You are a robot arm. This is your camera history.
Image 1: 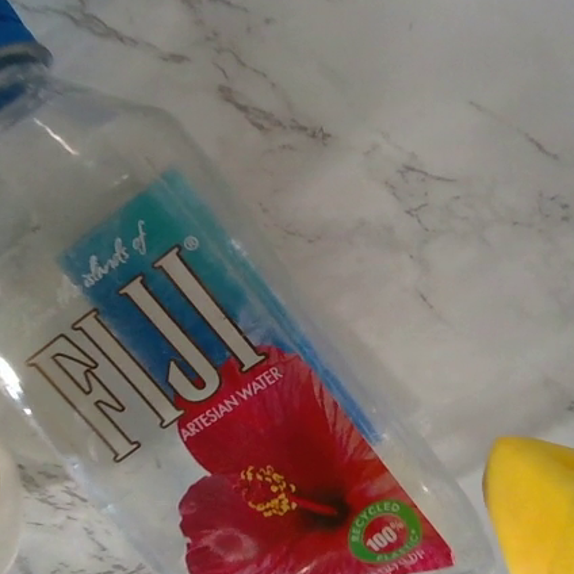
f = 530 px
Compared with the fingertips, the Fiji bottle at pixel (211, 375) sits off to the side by 0.2 inches to the left.
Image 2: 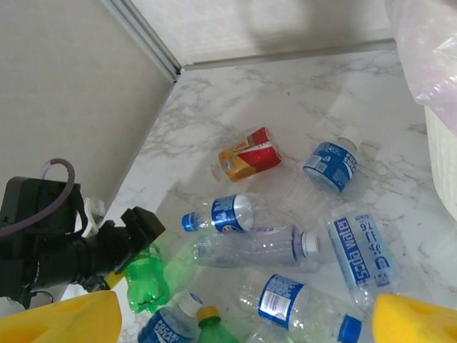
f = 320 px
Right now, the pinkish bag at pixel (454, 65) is 5.8 inches from the gripper tips.
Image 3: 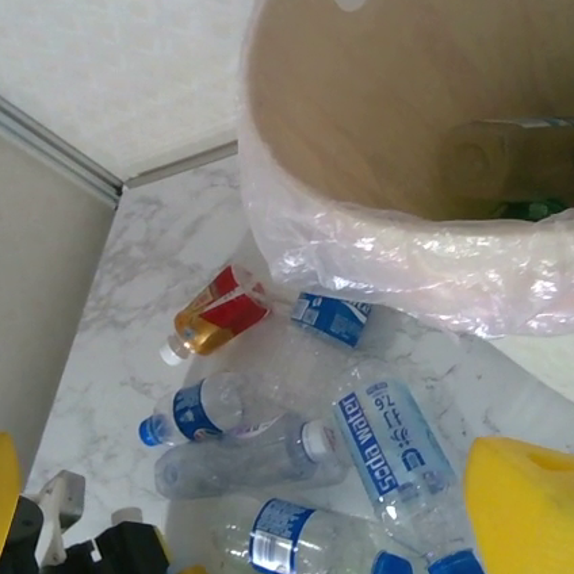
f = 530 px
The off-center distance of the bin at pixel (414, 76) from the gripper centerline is 4.2 inches to the right.
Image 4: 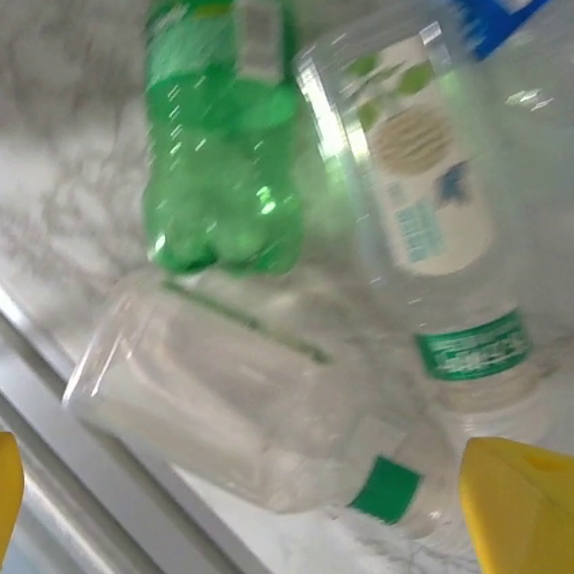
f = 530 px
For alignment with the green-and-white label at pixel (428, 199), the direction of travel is right.
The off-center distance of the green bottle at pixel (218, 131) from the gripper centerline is 0.4 inches to the left.
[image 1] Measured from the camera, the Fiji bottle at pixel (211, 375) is 3.4 inches away.
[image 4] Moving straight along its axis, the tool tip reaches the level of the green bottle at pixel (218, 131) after 4.9 inches.
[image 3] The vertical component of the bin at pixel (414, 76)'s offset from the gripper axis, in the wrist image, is 1.4 inches up.
